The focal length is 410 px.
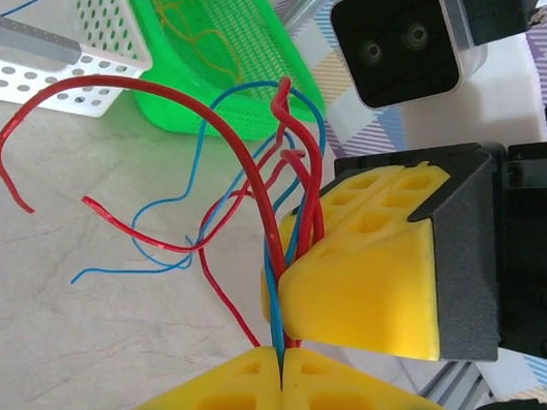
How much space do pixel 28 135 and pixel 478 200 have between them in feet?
1.102

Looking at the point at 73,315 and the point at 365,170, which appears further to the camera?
the point at 73,315

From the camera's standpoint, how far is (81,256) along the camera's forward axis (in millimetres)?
300

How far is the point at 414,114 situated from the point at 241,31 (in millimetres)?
514

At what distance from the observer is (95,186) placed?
1.124ft

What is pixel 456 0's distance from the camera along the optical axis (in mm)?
125

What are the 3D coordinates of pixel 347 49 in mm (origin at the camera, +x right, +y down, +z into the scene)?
(28, -58, 152)

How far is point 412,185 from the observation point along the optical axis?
119mm

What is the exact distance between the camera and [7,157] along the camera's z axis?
0.302 meters

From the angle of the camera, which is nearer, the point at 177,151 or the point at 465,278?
the point at 465,278

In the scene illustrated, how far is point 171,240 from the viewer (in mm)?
368

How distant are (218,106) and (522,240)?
0.321m

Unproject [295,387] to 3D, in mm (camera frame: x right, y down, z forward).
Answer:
(4, 32, 70)

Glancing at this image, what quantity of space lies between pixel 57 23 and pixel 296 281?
0.434 m

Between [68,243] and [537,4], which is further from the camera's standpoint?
[68,243]

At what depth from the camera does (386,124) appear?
76.5 centimetres

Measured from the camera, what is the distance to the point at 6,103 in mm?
326

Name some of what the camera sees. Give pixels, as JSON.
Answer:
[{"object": "cables", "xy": [264, 191]}]
